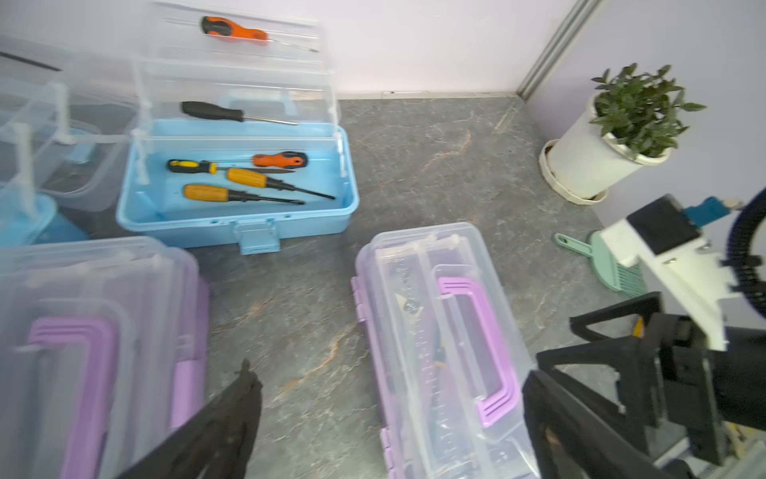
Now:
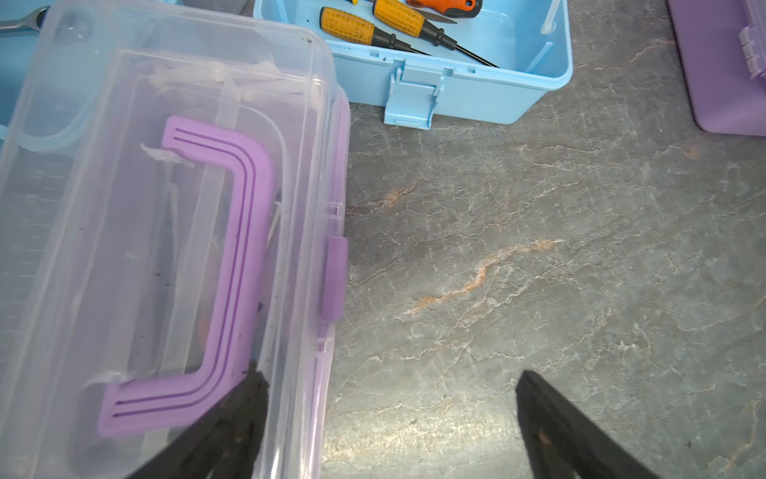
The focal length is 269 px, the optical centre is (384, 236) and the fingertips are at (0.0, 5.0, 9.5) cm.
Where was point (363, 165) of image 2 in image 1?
[228, 290]
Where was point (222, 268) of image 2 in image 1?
[73, 416]
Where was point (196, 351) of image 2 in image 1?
out of view
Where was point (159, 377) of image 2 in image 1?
out of view
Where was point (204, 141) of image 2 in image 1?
[63, 330]
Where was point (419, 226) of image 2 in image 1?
[280, 325]
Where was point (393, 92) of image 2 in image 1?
[240, 236]
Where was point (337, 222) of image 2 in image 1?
[186, 350]
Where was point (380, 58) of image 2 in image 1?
[219, 223]
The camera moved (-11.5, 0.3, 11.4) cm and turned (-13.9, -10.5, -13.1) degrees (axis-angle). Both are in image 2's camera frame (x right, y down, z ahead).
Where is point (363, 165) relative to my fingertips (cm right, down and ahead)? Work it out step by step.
In image 1: (228, 290)
Lens distortion: small
With the camera's turn undone = (228, 290) rotated by (13.9, 10.5, 13.1) degrees = (288, 195)
Parallax in x = 288 - 363 = -75 px
Pixels from centre = 288 - 384 = -96 px
Depth = (focal length * move right - pixels from centre * move ahead) / parallax = (269 * (-11.5) - (-96) * 11.4) / (-75) = (-3093.5 - (-1094.4)) / (-75) = -1999.1 / (-75) = 26.7 cm
Right of the camera ~ -2.1 cm
Down from the camera ~ -6.5 cm
Offset = (right, down, depth) - fingertips = (-2.1, -6.5, 26.7) - (0.0, 5.0, 9.5) = (-2.1, -11.5, 17.2) cm
Between the fingers? no
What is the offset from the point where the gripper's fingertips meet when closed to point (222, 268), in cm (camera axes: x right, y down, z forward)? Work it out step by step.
In image 1: (73, 416)
Lens distortion: small
With the camera's turn undone = (73, 416) rotated by (13.9, 10.5, 13.1) degrees = (170, 263)
Parallax in x = 170 - 222 = -52 px
Pixels from centre = 170 - 384 = -214 px
Depth = (focal length * move right - pixels from centre * move ahead) / parallax = (269 * (-11.5) - (-214) * 11.4) / (-52) = (-3093.5 - (-2439.6)) / (-52) = -653.9 / (-52) = 12.6 cm
Right of the camera = (x - centre x) * depth / focal length = (222 - 384) * 12.6 / 269 = -7.6 cm
Down from the camera = (y - centre y) * depth / focal length = (268 - 236) * 12.6 / 269 = 1.5 cm
Offset = (right, down, depth) - fingertips = (-7.6, 1.5, 12.6) - (0.0, 5.0, 9.5) = (-7.6, -3.5, 3.1) cm
Between the fingers? no
